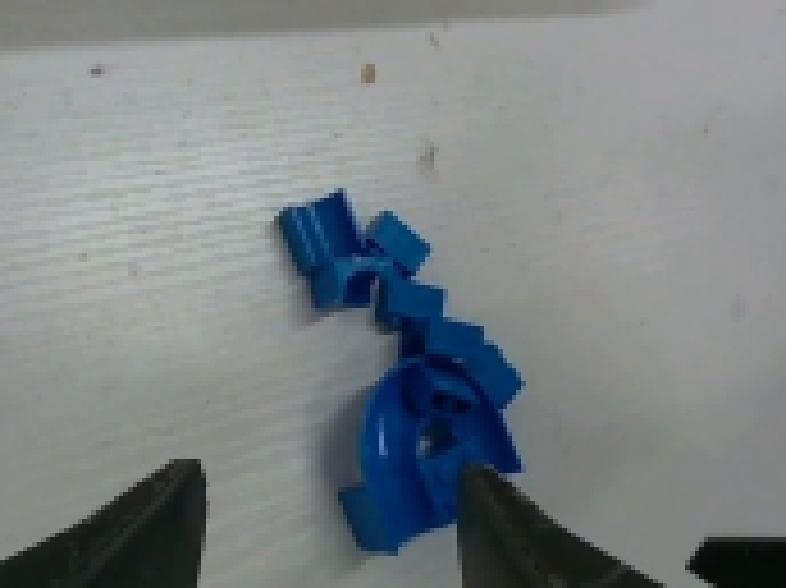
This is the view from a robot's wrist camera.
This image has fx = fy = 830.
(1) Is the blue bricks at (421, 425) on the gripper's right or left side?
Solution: Right
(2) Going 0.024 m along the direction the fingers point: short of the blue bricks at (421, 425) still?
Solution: Yes
